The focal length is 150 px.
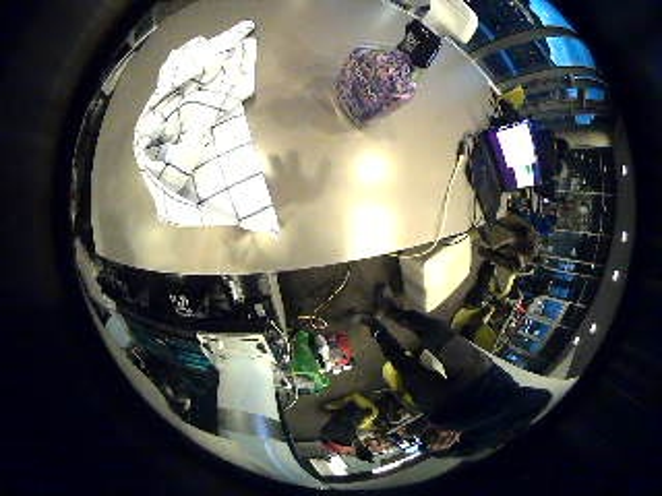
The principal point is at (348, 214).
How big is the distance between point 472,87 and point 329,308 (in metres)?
1.67

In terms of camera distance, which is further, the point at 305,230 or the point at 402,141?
the point at 402,141

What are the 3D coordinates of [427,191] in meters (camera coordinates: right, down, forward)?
(0.187, -0.040, 0.366)

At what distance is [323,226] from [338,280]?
89.6 cm

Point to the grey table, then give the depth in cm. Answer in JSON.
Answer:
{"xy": [363, 203], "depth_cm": 29.7}

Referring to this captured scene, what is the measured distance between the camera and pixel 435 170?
1.240 ft

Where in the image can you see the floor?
(365, 377)

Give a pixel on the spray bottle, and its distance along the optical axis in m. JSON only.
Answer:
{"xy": [381, 81], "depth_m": 0.169}

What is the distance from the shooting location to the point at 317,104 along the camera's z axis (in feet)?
0.83

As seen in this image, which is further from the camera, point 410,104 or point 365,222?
point 410,104

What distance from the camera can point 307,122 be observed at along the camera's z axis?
249mm

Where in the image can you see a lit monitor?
(514, 149)

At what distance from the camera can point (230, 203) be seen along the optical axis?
0.677ft

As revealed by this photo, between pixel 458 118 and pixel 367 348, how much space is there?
1907 mm

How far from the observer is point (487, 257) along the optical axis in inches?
60.06

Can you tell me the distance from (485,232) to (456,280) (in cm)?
63.2

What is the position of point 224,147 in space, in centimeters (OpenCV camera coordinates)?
(-20.6, -9.6, 19.5)

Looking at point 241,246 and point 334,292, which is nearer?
point 241,246

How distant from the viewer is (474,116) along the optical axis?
0.50m

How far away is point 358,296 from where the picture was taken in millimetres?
1118

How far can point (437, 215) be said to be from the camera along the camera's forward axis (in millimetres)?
385
